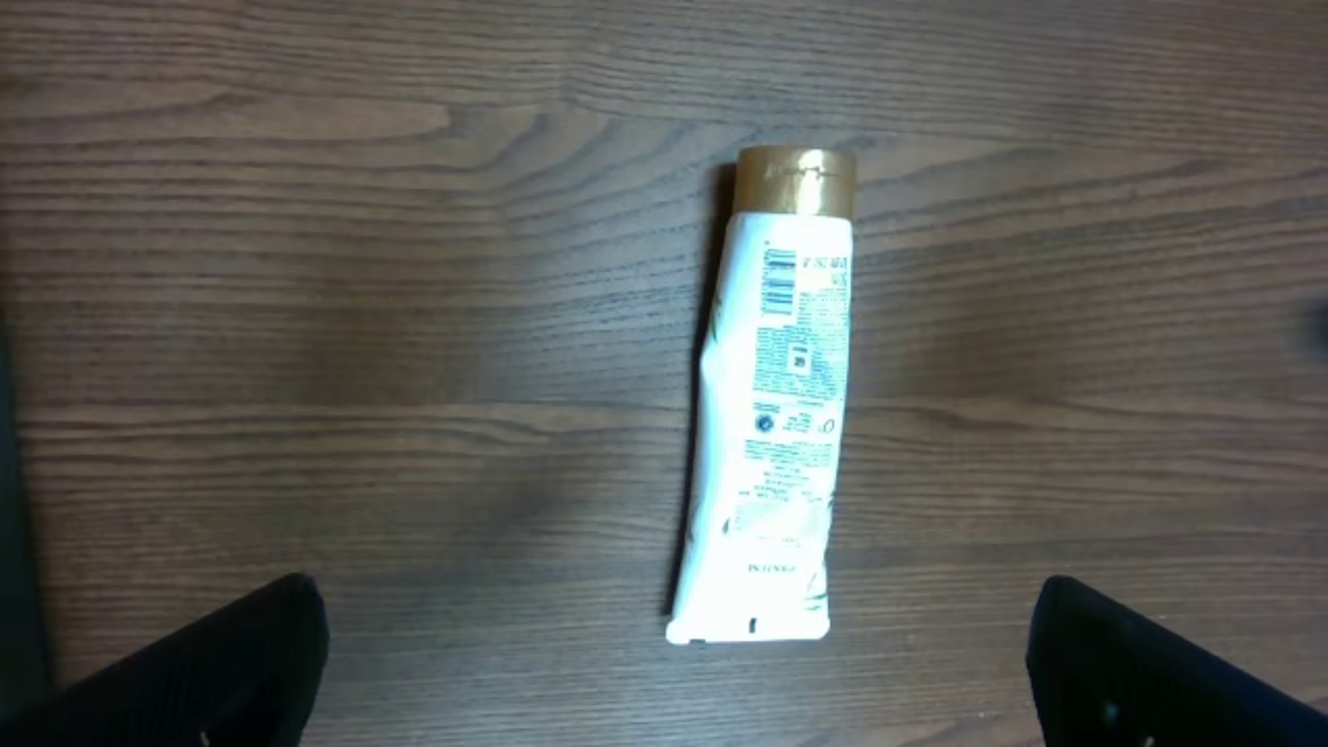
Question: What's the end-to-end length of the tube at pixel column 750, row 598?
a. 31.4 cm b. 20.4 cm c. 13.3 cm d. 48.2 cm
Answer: b

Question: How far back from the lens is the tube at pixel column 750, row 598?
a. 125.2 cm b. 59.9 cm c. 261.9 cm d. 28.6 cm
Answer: d

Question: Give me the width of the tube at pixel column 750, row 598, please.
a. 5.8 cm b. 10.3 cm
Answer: a

